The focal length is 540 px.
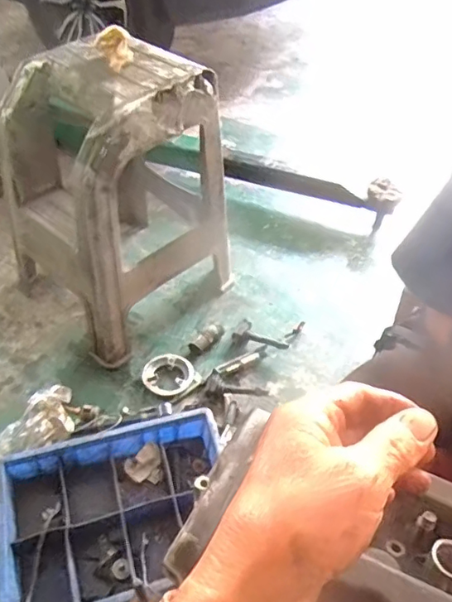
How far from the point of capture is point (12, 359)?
130.7cm

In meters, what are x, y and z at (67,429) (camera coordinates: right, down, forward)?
(-0.339, 0.274, 1.132)

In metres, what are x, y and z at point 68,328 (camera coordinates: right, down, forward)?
(-0.414, 0.072, 1.396)

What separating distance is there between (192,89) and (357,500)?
1021 mm

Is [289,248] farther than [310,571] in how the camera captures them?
Yes

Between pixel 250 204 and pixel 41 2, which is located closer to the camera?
pixel 250 204

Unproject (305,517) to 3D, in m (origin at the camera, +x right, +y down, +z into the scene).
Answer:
(0.030, 0.083, 0.205)

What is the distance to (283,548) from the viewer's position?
0.199 meters

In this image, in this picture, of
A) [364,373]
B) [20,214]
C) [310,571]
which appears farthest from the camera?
[20,214]

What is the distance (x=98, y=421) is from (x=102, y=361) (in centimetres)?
16.8

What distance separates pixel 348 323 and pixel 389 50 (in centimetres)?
158.7

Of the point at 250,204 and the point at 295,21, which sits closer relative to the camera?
the point at 250,204

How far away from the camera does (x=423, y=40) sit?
240.5cm

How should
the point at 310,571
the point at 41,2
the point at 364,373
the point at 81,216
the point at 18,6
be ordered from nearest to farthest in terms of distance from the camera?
the point at 310,571
the point at 364,373
the point at 81,216
the point at 41,2
the point at 18,6

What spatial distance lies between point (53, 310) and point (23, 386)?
23.3 cm

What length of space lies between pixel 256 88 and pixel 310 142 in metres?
0.309

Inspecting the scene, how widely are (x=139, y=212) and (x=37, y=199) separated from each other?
1.448ft

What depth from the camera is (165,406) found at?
1210 millimetres

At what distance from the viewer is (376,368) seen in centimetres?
88.1

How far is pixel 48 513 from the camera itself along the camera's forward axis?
972 mm

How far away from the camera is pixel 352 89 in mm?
2402

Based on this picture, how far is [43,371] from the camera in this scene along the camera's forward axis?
4.238 ft

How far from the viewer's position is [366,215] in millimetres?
1673
